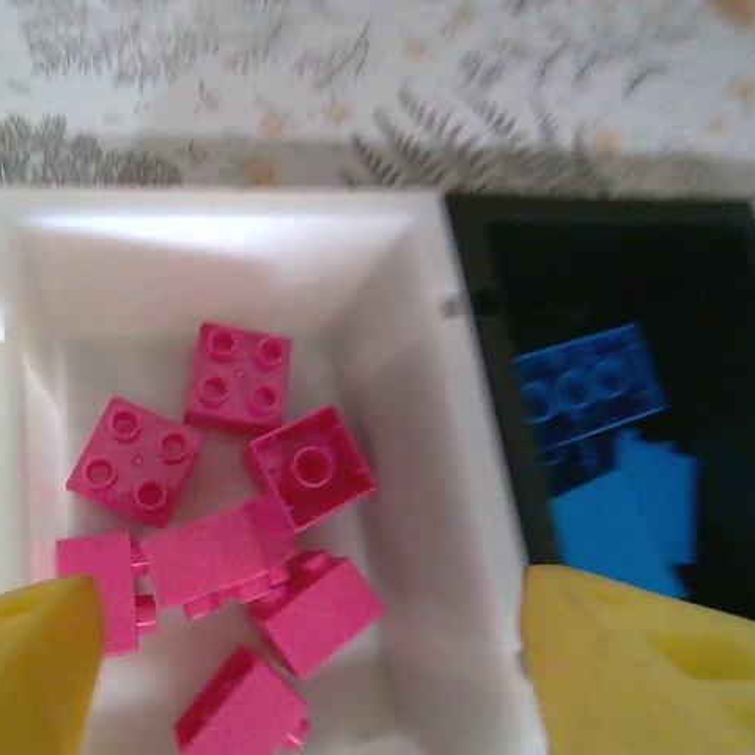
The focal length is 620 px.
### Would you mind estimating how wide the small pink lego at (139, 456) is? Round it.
3 centimetres

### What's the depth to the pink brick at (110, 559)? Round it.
17 centimetres

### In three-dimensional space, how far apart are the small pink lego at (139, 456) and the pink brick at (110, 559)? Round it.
3 centimetres

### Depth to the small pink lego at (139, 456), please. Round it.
18 centimetres

